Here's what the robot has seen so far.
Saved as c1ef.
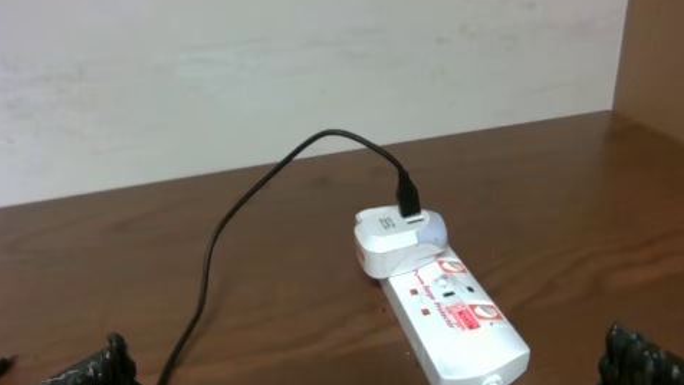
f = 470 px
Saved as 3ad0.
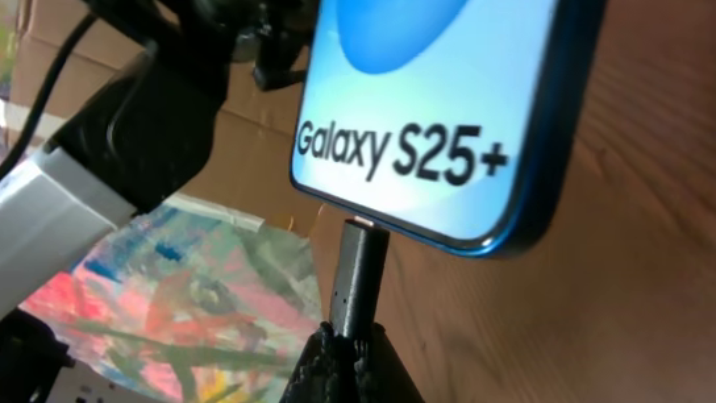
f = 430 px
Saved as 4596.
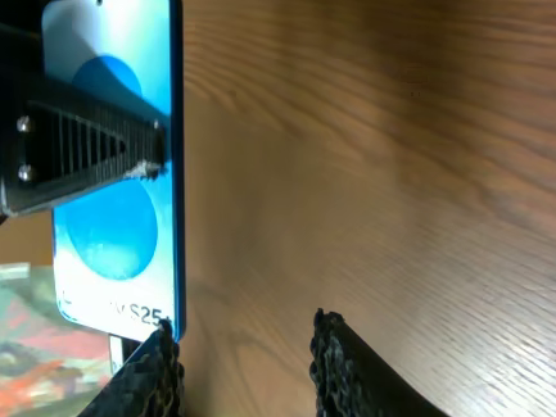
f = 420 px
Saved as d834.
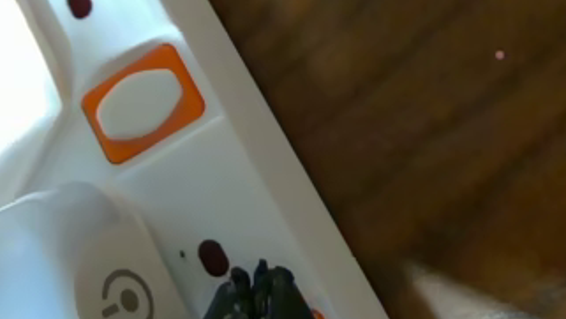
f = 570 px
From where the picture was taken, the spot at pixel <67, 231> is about 82 millimeters away.
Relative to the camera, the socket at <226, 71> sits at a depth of 109 millimeters.
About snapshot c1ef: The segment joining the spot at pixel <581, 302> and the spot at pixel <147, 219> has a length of 441 millimeters.
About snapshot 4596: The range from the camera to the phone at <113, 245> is 187 millimeters.
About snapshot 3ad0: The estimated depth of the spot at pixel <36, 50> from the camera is 750 millimeters.
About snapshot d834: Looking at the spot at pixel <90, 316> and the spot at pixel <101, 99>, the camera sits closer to the spot at pixel <90, 316>.
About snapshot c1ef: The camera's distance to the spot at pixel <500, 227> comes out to 439 millimeters.
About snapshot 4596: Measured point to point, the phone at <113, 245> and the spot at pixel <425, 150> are 185 millimeters apart.
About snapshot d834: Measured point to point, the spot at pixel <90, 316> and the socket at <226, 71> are 52 millimeters apart.
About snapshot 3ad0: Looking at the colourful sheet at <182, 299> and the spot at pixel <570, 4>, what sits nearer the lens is the spot at pixel <570, 4>.
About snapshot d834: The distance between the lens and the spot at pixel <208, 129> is 103 millimeters.
